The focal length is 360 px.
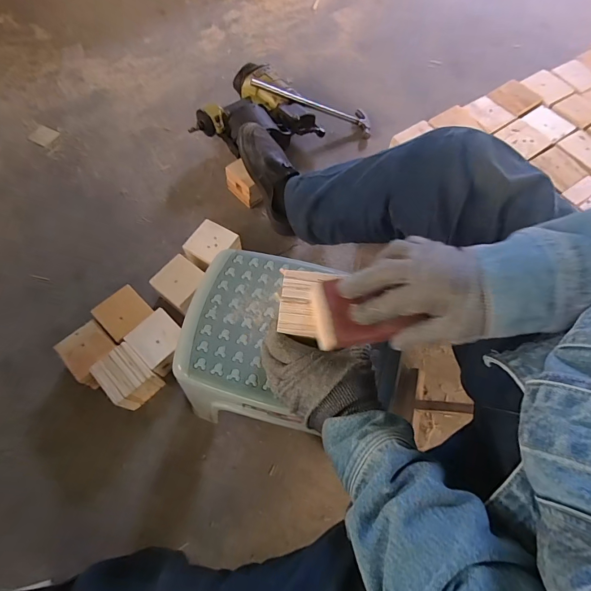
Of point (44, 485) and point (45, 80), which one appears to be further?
point (45, 80)

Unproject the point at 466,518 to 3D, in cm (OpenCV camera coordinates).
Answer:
(12.9, 16.8, 27.0)

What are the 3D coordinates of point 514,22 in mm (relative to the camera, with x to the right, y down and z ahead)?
(862, -1075, 1406)

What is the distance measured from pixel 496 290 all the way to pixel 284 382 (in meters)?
0.24

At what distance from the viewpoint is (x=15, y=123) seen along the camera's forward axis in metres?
1.07

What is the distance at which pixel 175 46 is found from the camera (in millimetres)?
1254

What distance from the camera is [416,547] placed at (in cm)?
25.5

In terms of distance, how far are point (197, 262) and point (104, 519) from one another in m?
0.54

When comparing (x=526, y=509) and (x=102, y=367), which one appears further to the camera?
(x=102, y=367)

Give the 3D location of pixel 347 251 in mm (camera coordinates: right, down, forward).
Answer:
(132, -111, 905)

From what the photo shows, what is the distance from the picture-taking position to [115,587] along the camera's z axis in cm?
45.6

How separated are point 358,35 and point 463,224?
3.989 feet

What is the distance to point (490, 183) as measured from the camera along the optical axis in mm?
445

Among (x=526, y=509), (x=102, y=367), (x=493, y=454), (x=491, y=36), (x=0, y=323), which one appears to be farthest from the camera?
(x=491, y=36)

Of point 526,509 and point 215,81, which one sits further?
point 215,81

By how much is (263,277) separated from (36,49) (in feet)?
4.49

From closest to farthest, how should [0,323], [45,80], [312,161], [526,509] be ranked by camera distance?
[526,509] → [0,323] → [312,161] → [45,80]

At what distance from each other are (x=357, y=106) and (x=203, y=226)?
0.65m

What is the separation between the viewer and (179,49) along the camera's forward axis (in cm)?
124.4

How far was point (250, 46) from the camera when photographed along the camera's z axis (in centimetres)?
126.6

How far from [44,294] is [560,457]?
99.3 centimetres

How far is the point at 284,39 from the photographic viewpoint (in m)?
1.31

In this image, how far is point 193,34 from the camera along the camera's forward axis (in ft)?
4.22
